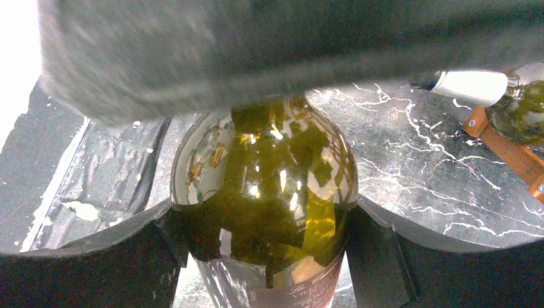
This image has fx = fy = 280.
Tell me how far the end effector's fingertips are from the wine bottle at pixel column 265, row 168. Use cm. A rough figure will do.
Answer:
6
